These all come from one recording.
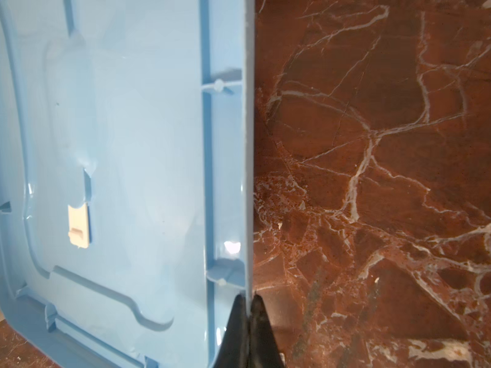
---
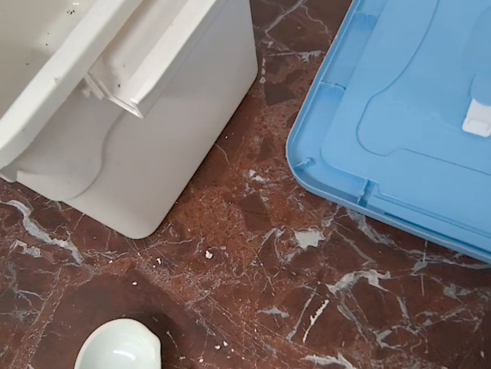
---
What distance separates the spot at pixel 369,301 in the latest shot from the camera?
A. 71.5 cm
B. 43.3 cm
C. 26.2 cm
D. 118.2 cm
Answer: C
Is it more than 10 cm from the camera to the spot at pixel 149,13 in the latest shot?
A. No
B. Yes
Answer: B
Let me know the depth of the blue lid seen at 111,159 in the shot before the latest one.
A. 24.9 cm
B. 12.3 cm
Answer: B
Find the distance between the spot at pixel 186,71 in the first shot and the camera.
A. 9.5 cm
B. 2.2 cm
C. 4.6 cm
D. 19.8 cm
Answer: A
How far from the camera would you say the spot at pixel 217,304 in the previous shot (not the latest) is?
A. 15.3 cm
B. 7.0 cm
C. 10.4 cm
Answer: C
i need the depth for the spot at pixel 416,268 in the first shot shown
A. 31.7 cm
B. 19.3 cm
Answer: B
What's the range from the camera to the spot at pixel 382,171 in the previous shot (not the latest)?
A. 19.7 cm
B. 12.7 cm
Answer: A
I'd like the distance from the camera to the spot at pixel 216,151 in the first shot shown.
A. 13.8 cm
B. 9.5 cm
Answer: B
